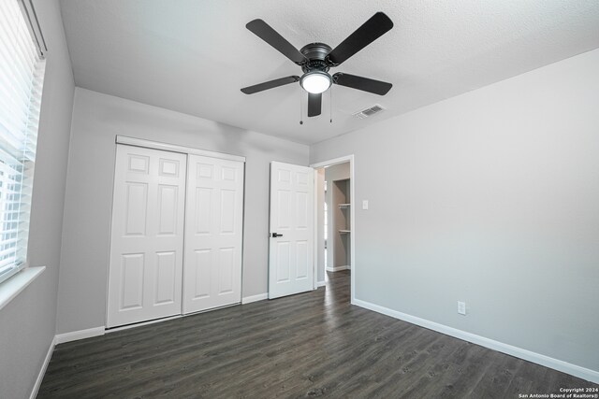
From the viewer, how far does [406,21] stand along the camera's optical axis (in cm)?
186

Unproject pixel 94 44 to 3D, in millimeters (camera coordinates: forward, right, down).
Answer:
(2145, -1683, -1279)

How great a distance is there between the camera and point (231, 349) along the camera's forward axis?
2.49m

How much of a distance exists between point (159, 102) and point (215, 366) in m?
2.94

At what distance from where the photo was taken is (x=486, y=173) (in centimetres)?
270

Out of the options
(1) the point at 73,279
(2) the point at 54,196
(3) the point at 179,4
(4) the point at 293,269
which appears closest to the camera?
(3) the point at 179,4

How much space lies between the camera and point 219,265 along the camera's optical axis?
3.69 meters

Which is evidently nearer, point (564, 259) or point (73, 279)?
point (564, 259)

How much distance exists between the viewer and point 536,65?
238cm

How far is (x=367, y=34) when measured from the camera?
1.54 m

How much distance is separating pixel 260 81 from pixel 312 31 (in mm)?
858

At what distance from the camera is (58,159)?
2242 millimetres

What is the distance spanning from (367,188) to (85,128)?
139 inches

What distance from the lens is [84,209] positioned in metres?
2.79

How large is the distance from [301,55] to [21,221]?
6.52 ft

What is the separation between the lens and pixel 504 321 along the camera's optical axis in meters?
2.51

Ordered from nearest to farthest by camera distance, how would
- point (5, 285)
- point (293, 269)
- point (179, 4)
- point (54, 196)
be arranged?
1. point (5, 285)
2. point (179, 4)
3. point (54, 196)
4. point (293, 269)

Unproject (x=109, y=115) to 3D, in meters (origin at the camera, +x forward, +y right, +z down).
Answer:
(2.98, -2.17, -0.96)

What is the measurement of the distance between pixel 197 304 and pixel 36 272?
7.04 feet

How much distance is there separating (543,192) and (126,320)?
4455 millimetres

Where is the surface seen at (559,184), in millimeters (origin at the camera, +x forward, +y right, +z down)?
(2283, 2276, -131)

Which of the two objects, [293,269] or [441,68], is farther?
[293,269]

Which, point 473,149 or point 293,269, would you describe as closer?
point 473,149
